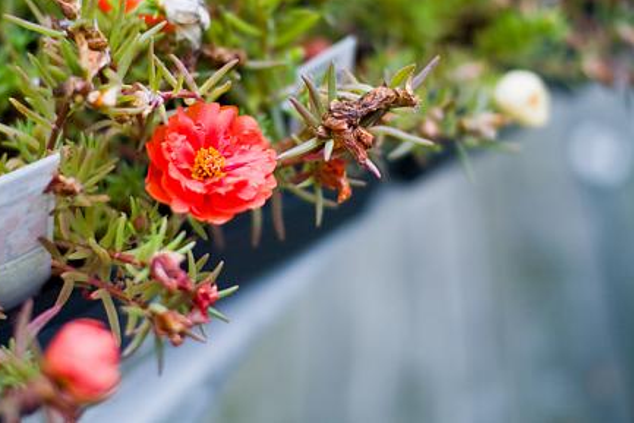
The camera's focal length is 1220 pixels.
- Not the pixel distance, the real one: how far is the red flower bud near (84, 360) from the withered flower near (360, 117)? No need to be exact. Tell me briefly.
- Straight line: 133 millimeters.
- For the red flower bud near (84, 360) and the orange flower near (210, 163), whose distance to the camera is larger? Answer in a sentence.
- The orange flower is further away.
- I want to know how far the white plastic plant tag near (13, 231) is from the camera. No need to be exact. Answer in a sentence.
- It's 429 millimeters away.
- Camera distance of the withered flower near (360, 117)? No need to be exact. Tell me briefly.
- Maybe 427 millimeters.
- Please compare pixel (43, 248) and pixel (524, 104) and say which is nearer to the camera. Answer in a sentence.
- Pixel (43, 248) is closer to the camera.
- Pixel (161, 327) closer than 820 millimeters to the lens?
- Yes.
- Quick one: depth of pixel (30, 239)? No need to be exact. Answer in a sentence.
- I'd estimate 440 millimeters.
- Estimate the real-world distance between the white plastic plant tag near (13, 231) and the orange flower near (210, 163). No need to be exact. Answer in a sentence.
- I get 73 millimeters.
